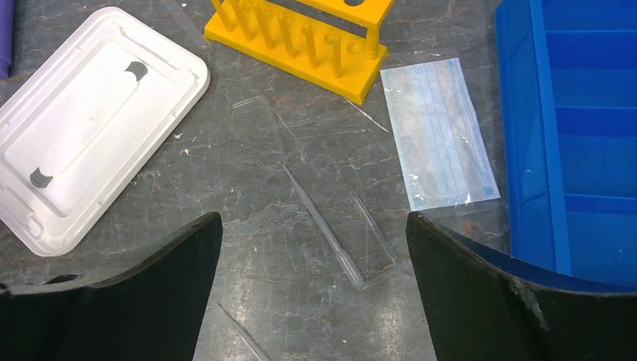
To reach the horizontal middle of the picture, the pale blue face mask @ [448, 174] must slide left.
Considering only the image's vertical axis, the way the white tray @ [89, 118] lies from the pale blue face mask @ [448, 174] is up.
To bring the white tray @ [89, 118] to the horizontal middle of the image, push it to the right.
